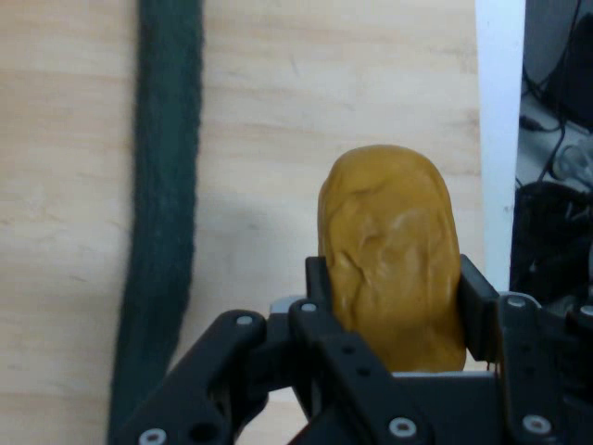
Where in the image can you see the potato?
Answer:
column 391, row 260
please estimate depth for the point at column 2, row 290
Give it in centimeters.
Answer:
31.1 cm.
Depth reading at the point at column 188, row 155? Give it in centimeters.
Answer:
31.9 cm.
